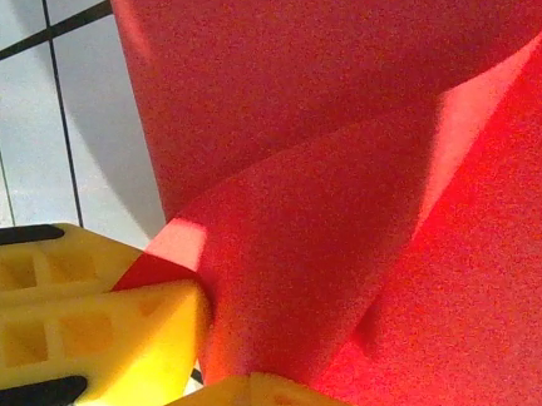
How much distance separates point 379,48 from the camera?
2.88 inches

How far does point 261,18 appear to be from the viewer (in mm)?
89

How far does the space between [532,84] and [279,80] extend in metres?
0.04

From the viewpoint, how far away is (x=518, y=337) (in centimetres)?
6.7

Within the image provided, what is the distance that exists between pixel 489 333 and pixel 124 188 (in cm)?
10.8

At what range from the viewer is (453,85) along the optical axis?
6.6 centimetres

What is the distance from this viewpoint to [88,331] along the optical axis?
0.10 meters

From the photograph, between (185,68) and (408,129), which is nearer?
(408,129)

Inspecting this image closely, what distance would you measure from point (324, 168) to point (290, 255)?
17 millimetres

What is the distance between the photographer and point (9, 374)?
87 mm

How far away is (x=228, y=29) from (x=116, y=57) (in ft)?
0.17

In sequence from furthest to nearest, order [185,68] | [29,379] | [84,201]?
[84,201], [185,68], [29,379]

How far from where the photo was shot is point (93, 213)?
16.7cm

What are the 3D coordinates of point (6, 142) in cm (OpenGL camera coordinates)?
(-12.8, 2.9, -23.2)

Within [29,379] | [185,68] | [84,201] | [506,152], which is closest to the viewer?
[506,152]

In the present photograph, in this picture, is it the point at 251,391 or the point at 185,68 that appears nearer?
the point at 251,391

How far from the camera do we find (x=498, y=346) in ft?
0.23

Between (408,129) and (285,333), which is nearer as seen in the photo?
(408,129)

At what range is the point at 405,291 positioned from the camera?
0.08 meters

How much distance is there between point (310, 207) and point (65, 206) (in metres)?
0.13

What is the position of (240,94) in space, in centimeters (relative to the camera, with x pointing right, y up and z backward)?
(-0.6, 2.1, -9.7)

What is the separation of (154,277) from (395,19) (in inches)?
2.80

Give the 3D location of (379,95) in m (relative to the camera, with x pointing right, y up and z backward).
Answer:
(0.016, 0.016, -0.075)
